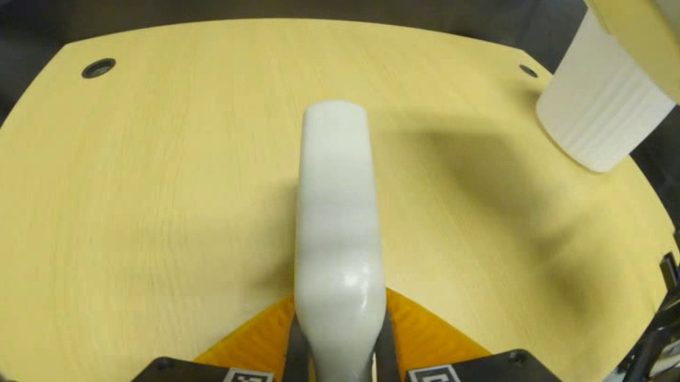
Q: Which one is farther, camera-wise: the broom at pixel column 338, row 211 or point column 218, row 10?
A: point column 218, row 10
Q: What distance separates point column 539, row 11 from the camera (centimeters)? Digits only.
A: 60.3
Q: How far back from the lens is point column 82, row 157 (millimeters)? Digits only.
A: 224
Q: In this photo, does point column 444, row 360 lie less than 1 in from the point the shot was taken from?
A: no
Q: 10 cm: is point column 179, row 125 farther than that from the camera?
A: yes
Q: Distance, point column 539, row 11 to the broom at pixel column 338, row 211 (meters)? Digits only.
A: 1.011
